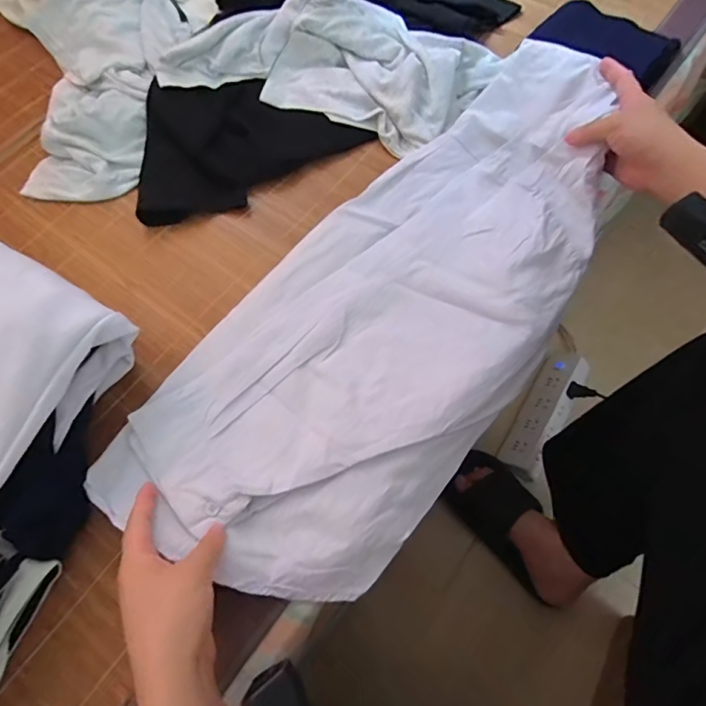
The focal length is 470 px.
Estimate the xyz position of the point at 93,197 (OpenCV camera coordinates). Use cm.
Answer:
(-29.3, -17.5, 53.6)

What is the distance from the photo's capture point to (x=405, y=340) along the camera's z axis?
440 mm

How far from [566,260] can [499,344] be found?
12.3 cm

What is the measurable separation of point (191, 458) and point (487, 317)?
29.7cm

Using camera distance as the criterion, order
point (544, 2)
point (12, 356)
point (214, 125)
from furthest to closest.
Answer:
point (544, 2), point (214, 125), point (12, 356)

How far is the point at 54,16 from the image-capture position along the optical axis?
0.617m

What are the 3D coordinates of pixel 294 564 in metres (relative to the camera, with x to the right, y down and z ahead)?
(-0.046, 0.167, 0.369)

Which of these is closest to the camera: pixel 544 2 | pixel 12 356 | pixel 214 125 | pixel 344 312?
pixel 12 356

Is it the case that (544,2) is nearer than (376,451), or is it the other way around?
(376,451)

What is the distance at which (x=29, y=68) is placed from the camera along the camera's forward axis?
24.74 inches

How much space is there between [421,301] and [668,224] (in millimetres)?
213

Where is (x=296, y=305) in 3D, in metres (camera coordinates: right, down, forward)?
(-0.054, -0.046, 0.458)

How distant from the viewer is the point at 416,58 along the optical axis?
21.84 inches

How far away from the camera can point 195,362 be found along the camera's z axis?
1.438 feet

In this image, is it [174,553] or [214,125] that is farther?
[214,125]

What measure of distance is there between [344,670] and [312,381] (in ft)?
1.536

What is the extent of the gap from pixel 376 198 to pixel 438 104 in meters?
0.150

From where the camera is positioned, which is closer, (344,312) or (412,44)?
(344,312)

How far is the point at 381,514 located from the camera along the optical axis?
0.388 meters

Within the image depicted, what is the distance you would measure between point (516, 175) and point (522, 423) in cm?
39.1

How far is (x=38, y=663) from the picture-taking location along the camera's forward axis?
1.176 ft

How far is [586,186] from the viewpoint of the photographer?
475 millimetres

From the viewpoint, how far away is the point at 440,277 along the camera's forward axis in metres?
0.464
